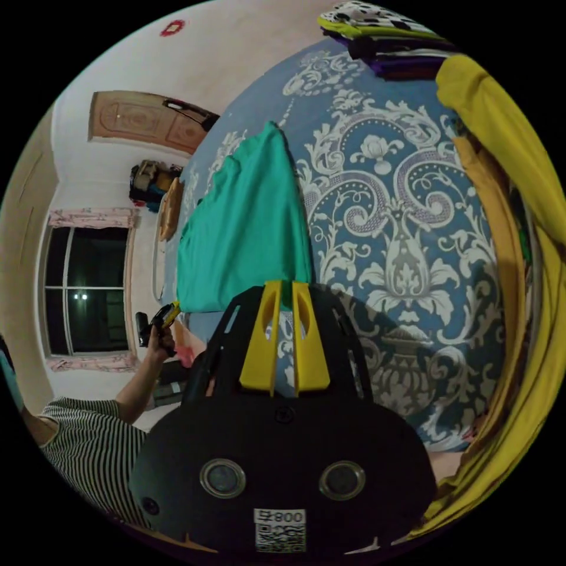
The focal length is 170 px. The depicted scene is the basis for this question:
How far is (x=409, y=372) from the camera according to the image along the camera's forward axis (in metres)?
0.15

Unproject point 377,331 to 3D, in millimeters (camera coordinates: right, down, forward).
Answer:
(111, 51, 178)

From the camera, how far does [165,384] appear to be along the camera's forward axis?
9.579 feet

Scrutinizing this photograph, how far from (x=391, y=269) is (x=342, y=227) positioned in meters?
0.09

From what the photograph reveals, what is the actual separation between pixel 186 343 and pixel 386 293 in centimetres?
428.3

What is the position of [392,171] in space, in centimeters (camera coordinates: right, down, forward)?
(14.1, -15.4, 15.7)

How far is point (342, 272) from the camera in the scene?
0.21 m

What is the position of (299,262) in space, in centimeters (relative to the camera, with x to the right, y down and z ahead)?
(2.2, -4.2, 25.1)

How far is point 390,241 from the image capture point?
0.17m

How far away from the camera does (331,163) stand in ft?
0.72

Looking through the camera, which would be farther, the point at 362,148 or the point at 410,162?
the point at 362,148

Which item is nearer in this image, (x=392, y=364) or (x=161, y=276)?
(x=392, y=364)

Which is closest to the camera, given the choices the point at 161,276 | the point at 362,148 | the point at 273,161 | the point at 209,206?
the point at 362,148

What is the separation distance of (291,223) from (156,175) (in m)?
4.42

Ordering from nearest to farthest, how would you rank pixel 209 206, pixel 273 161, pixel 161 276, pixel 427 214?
1. pixel 427 214
2. pixel 273 161
3. pixel 209 206
4. pixel 161 276

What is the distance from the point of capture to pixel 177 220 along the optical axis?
105.0cm

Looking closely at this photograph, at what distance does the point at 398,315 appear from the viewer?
0.531 feet

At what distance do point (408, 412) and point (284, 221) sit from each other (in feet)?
1.08

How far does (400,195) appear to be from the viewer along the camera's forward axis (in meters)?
0.16

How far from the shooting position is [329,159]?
220 mm

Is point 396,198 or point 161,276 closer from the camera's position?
point 396,198

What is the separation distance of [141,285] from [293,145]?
4.46m

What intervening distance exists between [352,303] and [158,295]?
1800 millimetres
